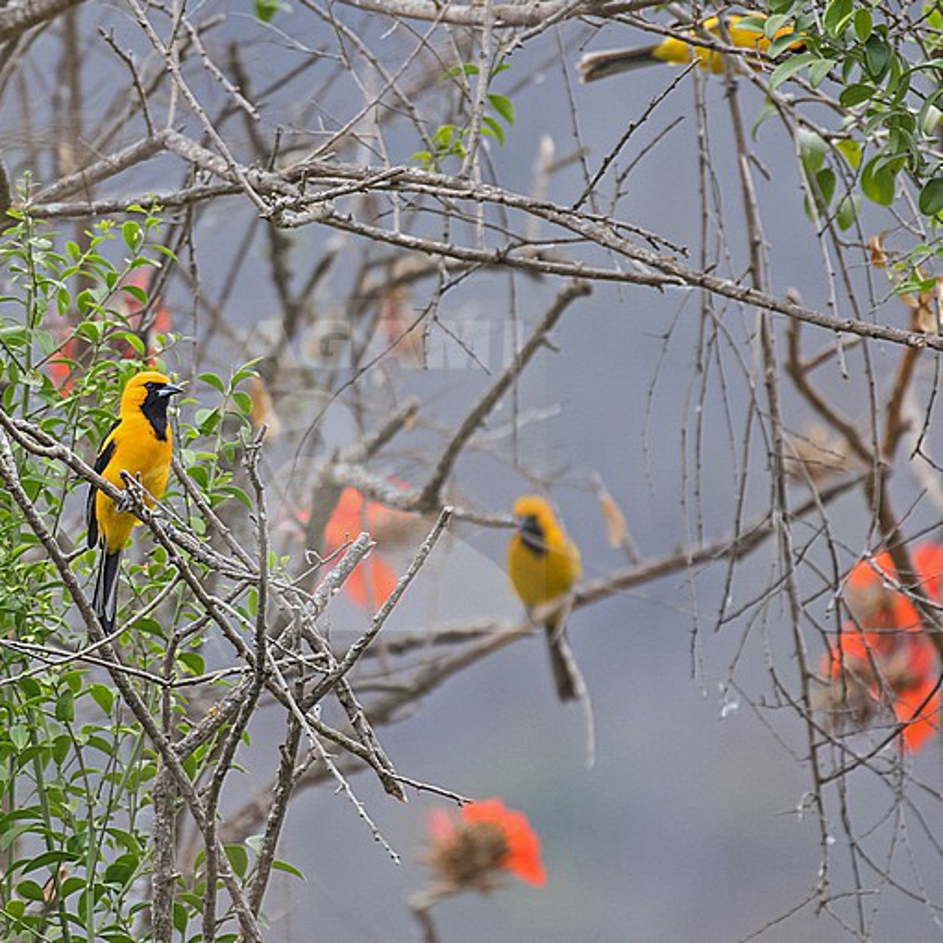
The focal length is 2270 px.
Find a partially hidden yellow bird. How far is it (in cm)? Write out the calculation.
Position in the image: (137, 461)
Edge pixels: (102, 627), (154, 372)
Span in the image = sqrt((154 - 102)**2 + (627 - 372)**2) = 260 px
True span ~ 18.3 cm
Depth = focal length * true span / span in the image = 2270 * 18.3 / 260 = 159.8 cm
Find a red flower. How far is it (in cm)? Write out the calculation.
Position in the image: (483, 847)
Edge pixels: (431, 845), (538, 849)
Span in the image = sqrt((538 - 431)**2 + (849 - 845)**2) = 107 px
True span ~ 10.8 cm
Depth = focal length * true span / span in the image = 2270 * 10.8 / 107 = 229.1 cm
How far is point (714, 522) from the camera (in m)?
2.371
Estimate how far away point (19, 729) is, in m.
1.325
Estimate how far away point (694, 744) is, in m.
2.298
